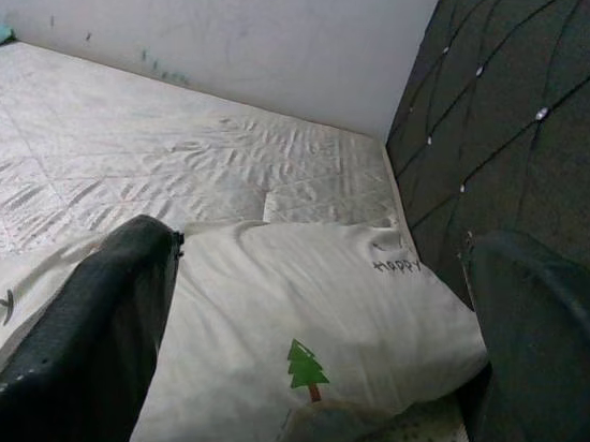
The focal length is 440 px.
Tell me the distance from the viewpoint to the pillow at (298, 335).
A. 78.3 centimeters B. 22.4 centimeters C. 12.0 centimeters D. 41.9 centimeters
D. 41.9 centimeters
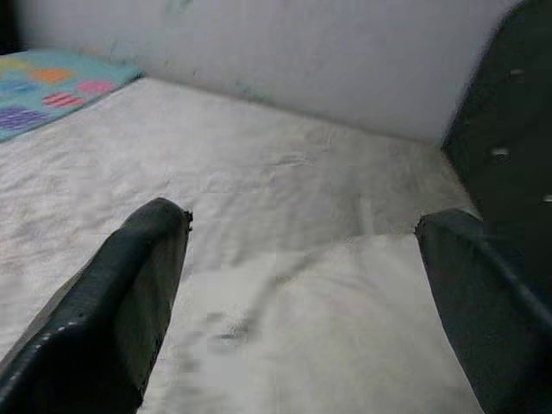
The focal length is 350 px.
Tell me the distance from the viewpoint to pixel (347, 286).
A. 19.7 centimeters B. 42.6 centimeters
B. 42.6 centimeters
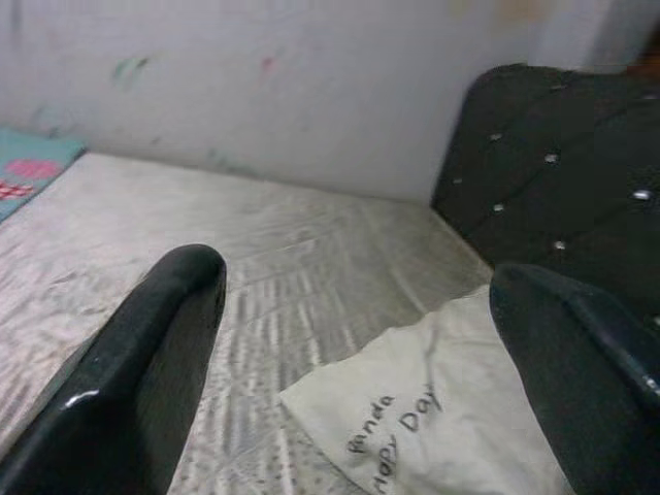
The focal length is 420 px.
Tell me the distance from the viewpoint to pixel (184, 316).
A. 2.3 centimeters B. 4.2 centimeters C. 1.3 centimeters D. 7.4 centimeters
D. 7.4 centimeters
